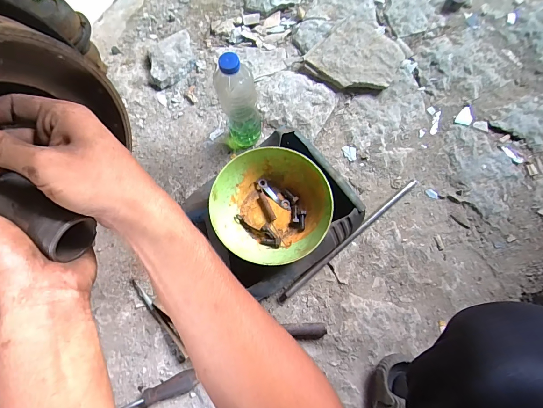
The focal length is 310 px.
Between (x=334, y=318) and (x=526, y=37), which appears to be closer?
(x=334, y=318)

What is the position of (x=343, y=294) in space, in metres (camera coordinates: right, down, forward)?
(0.133, 0.167, 0.579)

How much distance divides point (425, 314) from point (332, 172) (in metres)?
0.30

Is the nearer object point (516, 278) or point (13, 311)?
point (13, 311)

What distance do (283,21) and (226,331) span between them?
0.74 metres

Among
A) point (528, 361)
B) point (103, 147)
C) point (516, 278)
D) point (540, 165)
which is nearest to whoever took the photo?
point (528, 361)

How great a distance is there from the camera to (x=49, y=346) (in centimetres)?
20.7

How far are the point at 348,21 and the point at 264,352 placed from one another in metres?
0.71

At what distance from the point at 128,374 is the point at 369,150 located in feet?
2.06

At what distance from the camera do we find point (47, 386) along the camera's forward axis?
0.20 metres

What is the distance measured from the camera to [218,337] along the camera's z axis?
0.24 m

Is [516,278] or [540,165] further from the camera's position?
[540,165]

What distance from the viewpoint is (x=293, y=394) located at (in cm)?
24.7

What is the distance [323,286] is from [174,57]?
56.4 centimetres

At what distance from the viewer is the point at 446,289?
57.0cm

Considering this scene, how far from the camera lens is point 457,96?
663mm

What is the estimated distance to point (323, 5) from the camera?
28.86 inches

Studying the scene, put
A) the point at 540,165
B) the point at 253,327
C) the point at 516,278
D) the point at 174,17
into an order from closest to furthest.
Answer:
the point at 253,327, the point at 516,278, the point at 540,165, the point at 174,17

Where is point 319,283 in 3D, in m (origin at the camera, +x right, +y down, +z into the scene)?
(0.090, 0.150, 0.593)

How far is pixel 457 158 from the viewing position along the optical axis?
0.63 metres

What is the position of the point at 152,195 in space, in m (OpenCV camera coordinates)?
(-0.088, -0.006, 0.232)

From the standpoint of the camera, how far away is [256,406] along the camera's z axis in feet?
0.80

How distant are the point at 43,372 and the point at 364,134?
24.66 inches
